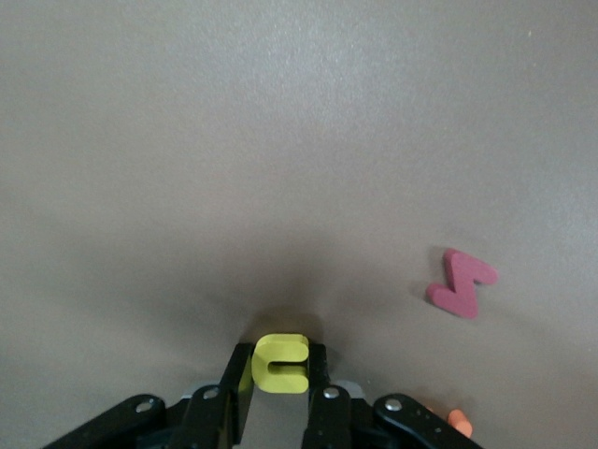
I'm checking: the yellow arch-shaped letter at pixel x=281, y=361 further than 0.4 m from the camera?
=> No.
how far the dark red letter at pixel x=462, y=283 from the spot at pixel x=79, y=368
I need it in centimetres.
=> 16.2
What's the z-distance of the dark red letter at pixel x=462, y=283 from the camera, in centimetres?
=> 14.6
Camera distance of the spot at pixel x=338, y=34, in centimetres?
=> 13.6
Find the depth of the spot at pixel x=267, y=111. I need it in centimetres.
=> 13.9
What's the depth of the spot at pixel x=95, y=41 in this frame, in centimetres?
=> 13.2
